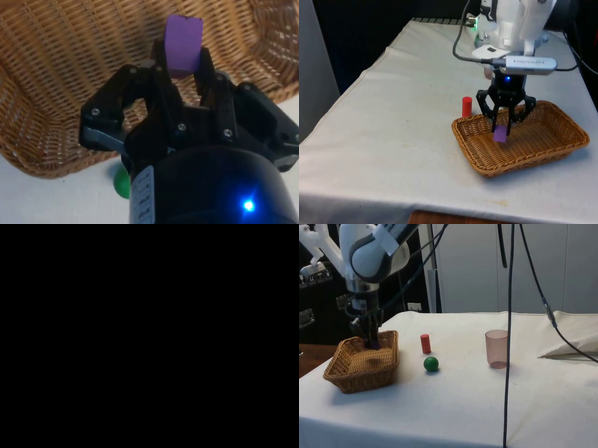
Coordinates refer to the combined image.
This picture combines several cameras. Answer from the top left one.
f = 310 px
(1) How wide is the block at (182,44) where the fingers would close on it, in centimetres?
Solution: Approximately 2.5 cm.
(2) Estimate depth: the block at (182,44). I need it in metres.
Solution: I'd say 0.216 m.
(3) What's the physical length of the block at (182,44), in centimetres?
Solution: It's about 4.3 cm long.
